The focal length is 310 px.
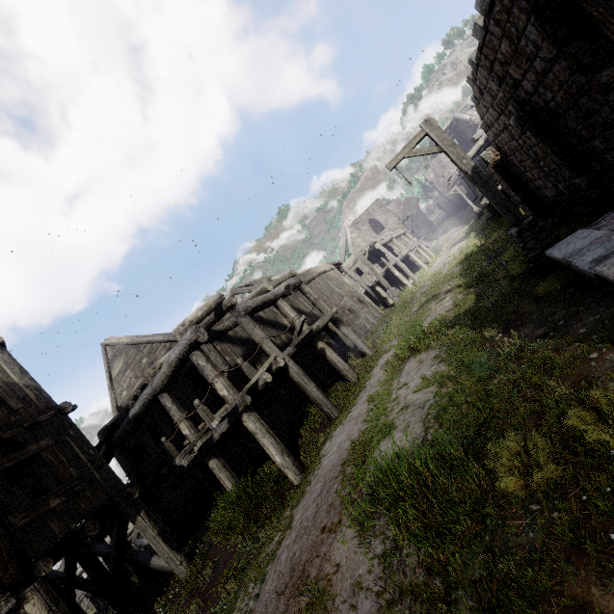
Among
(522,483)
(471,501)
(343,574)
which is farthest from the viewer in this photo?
(343,574)

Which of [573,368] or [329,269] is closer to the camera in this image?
[573,368]

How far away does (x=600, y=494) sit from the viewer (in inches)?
106

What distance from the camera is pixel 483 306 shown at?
8355 millimetres

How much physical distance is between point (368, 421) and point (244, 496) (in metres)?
3.74

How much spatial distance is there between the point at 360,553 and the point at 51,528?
7.23 metres

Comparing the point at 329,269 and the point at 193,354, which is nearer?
the point at 193,354

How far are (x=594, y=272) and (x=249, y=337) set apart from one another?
1101cm

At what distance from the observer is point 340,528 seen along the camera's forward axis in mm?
4651

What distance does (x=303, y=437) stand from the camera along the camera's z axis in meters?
10.7

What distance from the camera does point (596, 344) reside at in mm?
4203

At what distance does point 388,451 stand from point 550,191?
1107 cm

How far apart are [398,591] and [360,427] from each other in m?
4.05

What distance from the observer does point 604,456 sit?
9.44 ft

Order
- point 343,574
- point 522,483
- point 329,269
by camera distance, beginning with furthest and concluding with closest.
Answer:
point 329,269 → point 343,574 → point 522,483

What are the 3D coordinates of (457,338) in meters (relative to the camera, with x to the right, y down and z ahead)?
(3.39, 0.71, 6.95)

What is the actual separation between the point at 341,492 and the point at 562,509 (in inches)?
134

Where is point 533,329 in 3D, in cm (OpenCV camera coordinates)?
(422, 41, 575)

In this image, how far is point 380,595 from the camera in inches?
125

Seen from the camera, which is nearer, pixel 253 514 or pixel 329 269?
pixel 253 514

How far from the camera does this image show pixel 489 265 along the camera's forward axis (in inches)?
456

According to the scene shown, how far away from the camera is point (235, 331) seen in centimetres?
1293

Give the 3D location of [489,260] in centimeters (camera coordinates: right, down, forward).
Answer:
(736, -187, 1246)
